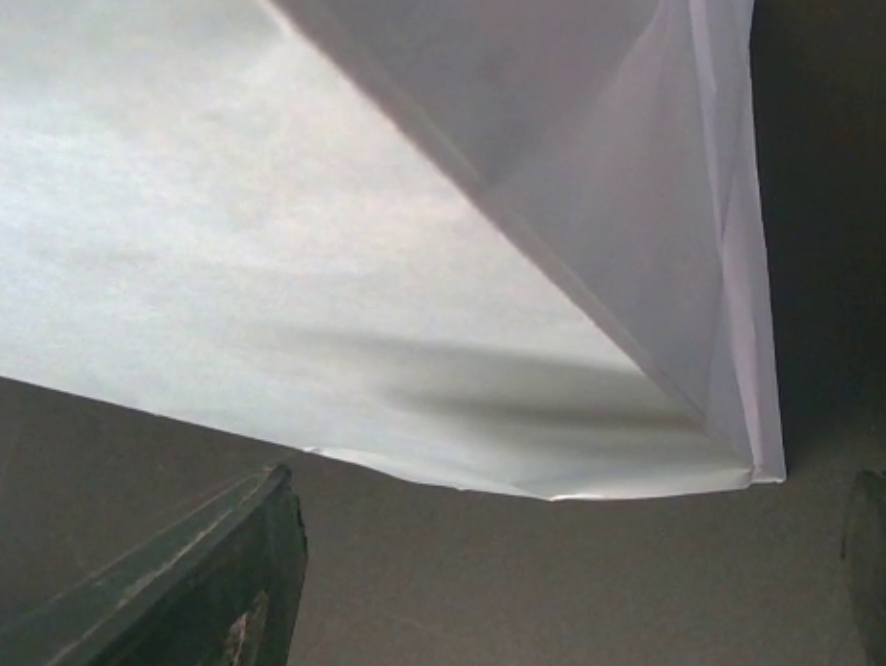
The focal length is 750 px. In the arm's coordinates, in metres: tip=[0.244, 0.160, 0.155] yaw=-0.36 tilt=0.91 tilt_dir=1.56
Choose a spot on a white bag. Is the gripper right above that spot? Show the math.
White bag: at (332, 171)
Where the gripper would land: (781, 534)
Offset right in the image ≈ 0.012 m (as if seen from straight overhead; perspective puts the point's pixel left of the landing spot)
Offset up in the image ≈ 0.016 m
Image right, in the arm's axes = (cos(yaw), sin(yaw)) = (cos(-0.36), sin(-0.36)) = (0.936, -0.352)
Image up, in the arm's axes = (-sin(yaw), cos(yaw)) = (0.352, 0.936)
Move = offset right · image right + offset up · image up = 0.012 · (0.936, -0.352) + 0.016 · (0.352, 0.936) = (0.017, 0.011) m
New position = tip + move = (0.244, 0.160) + (0.017, 0.011) = (0.261, 0.171) m
Distance to move = √(0.017² + 0.011²) = 0.02025 m
Lined up (within 0.02 m)? 0.02025 ≥ 0.02, so no
